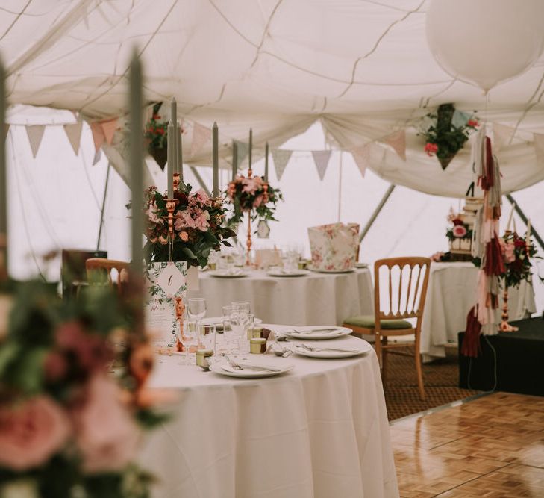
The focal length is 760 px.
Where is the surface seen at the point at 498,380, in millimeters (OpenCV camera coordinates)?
(1612, 933, 5371)

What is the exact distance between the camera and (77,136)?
25.0 feet

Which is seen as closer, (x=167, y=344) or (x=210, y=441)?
(x=210, y=441)

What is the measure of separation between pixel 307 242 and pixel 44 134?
3.51 m

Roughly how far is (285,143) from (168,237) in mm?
6718

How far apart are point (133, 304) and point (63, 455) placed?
0.51 feet

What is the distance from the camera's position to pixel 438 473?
3.68m

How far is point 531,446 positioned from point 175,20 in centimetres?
409

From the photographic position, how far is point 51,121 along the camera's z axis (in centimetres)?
794

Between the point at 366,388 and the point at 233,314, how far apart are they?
1.68 feet

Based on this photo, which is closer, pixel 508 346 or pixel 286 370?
pixel 286 370

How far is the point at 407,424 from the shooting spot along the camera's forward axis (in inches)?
181

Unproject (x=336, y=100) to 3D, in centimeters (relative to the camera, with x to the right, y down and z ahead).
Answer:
(67, -155, 788)

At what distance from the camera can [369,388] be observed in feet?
8.29

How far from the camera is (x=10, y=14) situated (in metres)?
4.91

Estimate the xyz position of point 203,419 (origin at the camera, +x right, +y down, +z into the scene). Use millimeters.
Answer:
(-193, 479, 2127)

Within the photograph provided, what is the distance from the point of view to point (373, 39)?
6.46 metres

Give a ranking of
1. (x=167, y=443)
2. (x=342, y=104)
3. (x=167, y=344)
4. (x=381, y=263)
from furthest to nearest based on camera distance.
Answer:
(x=342, y=104) > (x=381, y=263) > (x=167, y=344) > (x=167, y=443)

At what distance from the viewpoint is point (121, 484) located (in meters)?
0.73

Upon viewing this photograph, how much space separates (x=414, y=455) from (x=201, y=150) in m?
5.23

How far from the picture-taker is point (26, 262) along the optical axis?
0.76m

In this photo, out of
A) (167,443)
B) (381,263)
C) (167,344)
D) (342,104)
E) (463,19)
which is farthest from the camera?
(342,104)

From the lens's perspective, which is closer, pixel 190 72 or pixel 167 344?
pixel 167 344
